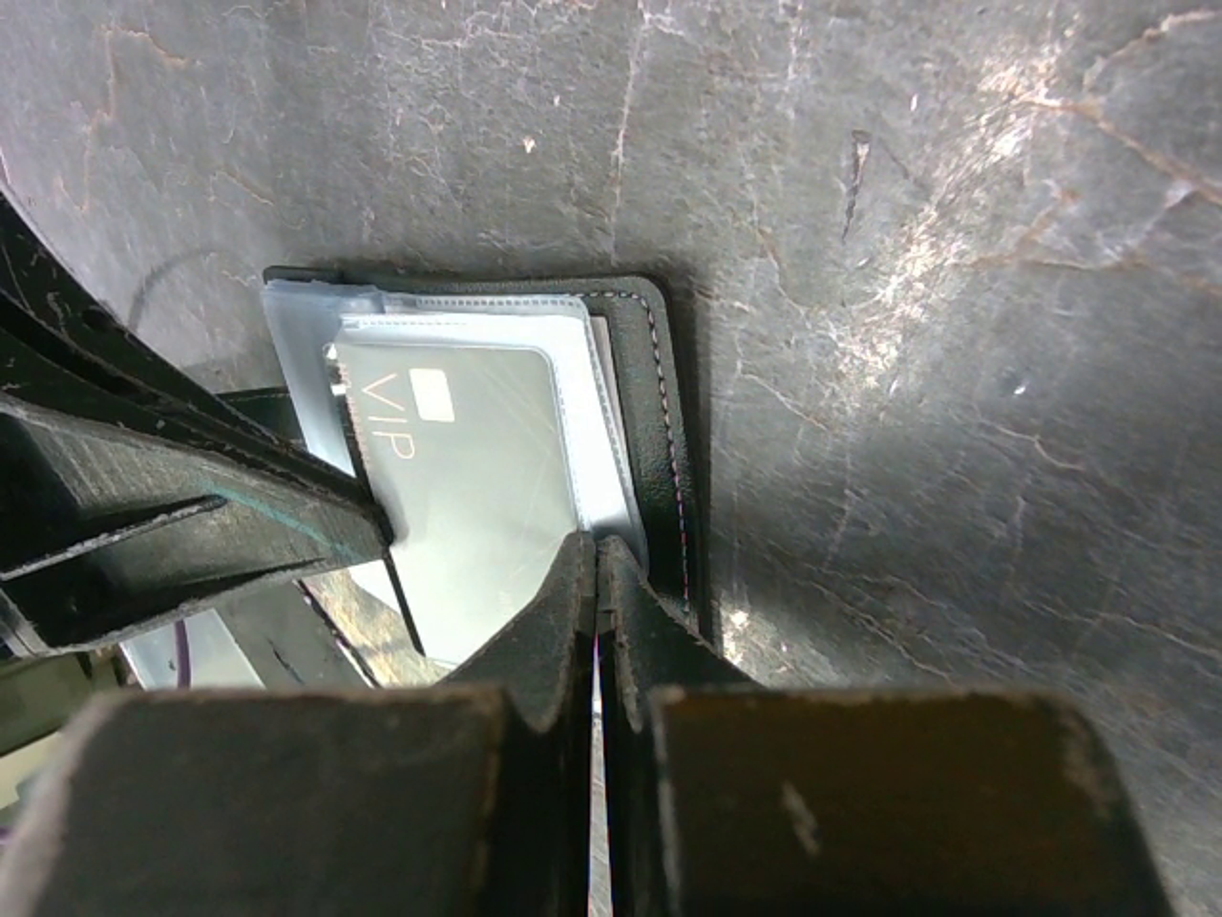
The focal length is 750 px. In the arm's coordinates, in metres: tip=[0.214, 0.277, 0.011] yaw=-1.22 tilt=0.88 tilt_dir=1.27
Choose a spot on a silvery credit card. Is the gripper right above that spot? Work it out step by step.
Silvery credit card: at (455, 425)
Going straight down, the gripper lands at: (620, 537)
Offset right in the picture ≈ -0.029 m
Offset up in the picture ≈ 0.022 m
Picture right, in the arm's axes = (cos(yaw), sin(yaw)) = (cos(-1.22), sin(-1.22)) = (0.344, -0.939)
Picture up, in the arm's axes = (-sin(yaw), cos(yaw)) = (0.939, 0.344)
Move = offset right × picture right + offset up × picture up = -0.029 × (0.344, -0.939) + 0.022 × (0.939, 0.344) = (0.011, 0.035) m
Goal = tip + move = (0.214, 0.277) + (0.011, 0.035) = (0.225, 0.312) m
Distance to move = √(0.011² + 0.035²) = 0.037 m
Lined up (within 0.02 m)? 0.037 ≥ 0.02, so no
